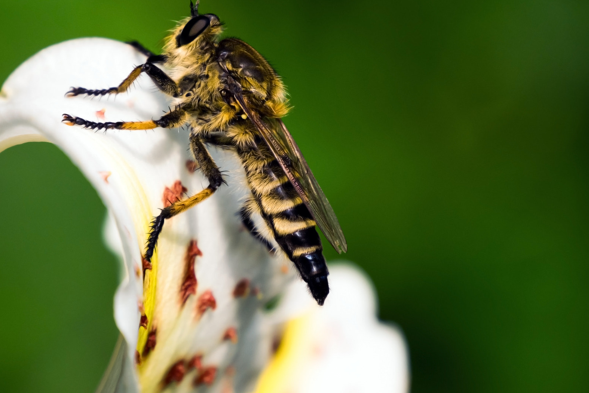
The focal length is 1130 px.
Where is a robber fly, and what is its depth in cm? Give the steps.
Position in the image: (240, 126)
Endpoints: (165, 40), (326, 295)
Size in the image = sqrt((326 - 165)**2 + (295 - 40)**2) = 302 px
Real size ~ 2.2 cm
Depth = focal length * real size / size in the image = 1130 * 2.2 / 302 = 8.2 cm
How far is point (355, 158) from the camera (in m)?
0.10
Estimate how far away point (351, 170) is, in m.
0.10
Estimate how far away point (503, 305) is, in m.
0.10
